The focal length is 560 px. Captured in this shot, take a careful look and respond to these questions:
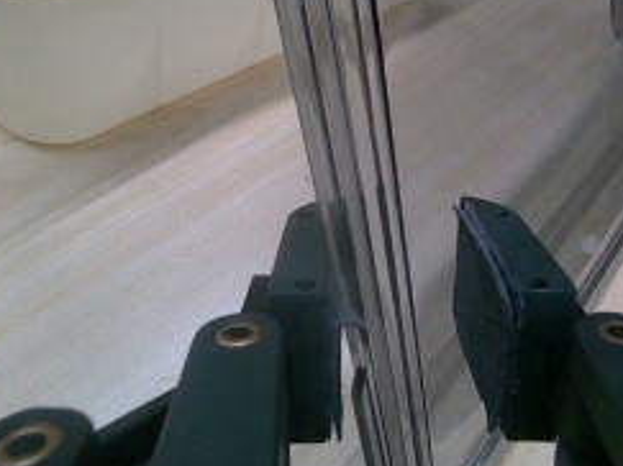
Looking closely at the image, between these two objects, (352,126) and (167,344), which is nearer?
(352,126)

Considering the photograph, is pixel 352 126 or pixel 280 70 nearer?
pixel 352 126

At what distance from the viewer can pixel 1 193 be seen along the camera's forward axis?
213 millimetres

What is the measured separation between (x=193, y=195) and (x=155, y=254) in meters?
0.032

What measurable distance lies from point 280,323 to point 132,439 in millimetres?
22

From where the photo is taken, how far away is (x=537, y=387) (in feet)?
0.249

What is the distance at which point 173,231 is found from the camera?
0.714ft

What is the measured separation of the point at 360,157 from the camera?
0.248 feet

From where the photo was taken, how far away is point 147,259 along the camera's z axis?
20.8cm

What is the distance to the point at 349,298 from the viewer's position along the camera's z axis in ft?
0.273

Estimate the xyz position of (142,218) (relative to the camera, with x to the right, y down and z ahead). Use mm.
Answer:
(-65, -6, 218)

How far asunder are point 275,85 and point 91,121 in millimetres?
93

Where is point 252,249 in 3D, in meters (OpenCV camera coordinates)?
(-0.023, 0.006, 0.220)

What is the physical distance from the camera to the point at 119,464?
6.4cm

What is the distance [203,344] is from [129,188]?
17.1 centimetres

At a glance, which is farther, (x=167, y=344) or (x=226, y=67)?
(x=226, y=67)

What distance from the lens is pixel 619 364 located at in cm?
6.3

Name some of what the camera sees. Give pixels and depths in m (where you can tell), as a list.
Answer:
- lid (519,96)
- tray (121,44): 0.204 m
